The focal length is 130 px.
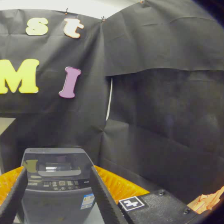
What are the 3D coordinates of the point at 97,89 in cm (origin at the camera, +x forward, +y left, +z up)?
(110.0, 11.3, 21.0)

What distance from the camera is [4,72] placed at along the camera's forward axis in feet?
2.309

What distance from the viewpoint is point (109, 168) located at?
103.9 cm

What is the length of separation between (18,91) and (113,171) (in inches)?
41.53

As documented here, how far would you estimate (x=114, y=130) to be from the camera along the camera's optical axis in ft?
3.539

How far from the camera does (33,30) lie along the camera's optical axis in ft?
2.519

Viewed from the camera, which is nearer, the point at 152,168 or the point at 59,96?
the point at 152,168

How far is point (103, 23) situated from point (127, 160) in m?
1.434

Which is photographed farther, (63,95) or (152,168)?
(63,95)

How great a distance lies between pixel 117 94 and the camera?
3.597ft

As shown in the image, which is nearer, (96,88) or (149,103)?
(149,103)

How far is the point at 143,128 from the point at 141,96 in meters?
0.247

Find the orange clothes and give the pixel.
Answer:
(208, 201)

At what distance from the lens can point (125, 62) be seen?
0.930 meters

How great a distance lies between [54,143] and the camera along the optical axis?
1.045m

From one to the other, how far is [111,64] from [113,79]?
0.152 metres

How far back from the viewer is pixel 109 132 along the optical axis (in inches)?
44.08

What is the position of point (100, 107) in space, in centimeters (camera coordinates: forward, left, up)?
(111.1, 9.4, 4.1)

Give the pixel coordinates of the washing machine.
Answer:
(58, 190)
